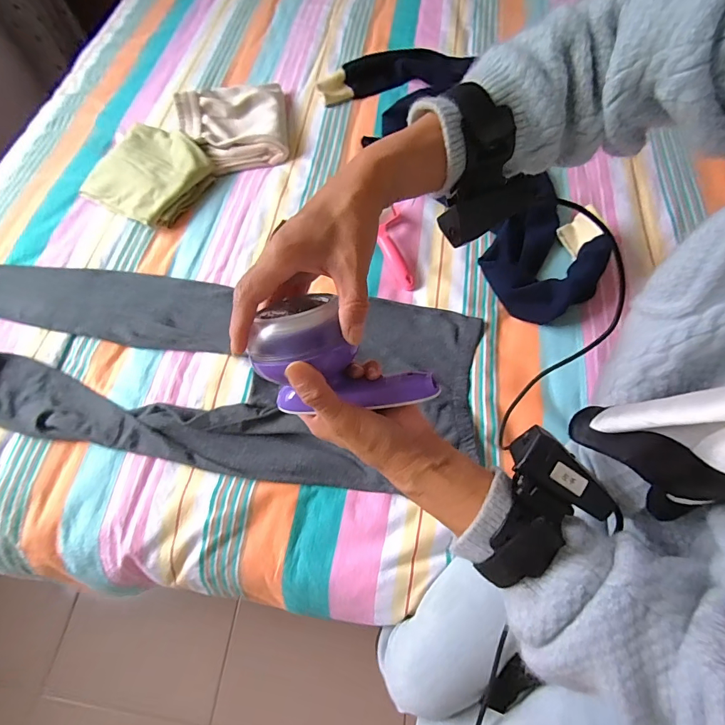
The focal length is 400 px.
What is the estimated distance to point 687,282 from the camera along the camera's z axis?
0.209 meters

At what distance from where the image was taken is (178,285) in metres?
0.709

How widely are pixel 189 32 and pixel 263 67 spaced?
265 millimetres

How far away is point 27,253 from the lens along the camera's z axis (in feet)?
2.500

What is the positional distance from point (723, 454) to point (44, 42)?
2093 millimetres

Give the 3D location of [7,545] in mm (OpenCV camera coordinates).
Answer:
(-514, 265, 581)

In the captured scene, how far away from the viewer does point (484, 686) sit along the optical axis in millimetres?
425

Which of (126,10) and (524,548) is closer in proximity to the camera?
(524,548)

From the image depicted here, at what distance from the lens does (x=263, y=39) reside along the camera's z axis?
104.4 centimetres

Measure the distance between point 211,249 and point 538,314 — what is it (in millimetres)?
583

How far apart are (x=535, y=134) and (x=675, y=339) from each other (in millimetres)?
164

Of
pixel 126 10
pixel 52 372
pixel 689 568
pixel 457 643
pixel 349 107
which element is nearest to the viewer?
pixel 689 568

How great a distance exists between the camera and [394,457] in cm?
27.9

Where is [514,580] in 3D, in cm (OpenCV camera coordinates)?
(9.7, 13.9, 25.6)

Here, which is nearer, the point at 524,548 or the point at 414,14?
the point at 524,548

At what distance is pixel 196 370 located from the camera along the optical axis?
642 millimetres

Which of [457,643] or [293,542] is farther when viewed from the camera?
[293,542]

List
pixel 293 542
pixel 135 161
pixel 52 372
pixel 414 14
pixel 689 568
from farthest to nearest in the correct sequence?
pixel 414 14, pixel 135 161, pixel 52 372, pixel 293 542, pixel 689 568

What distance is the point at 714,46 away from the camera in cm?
20.7

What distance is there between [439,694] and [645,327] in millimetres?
434

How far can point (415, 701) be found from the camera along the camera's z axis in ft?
1.441

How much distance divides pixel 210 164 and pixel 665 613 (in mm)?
929

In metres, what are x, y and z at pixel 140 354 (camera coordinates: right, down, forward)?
(-0.367, -0.013, 0.664)
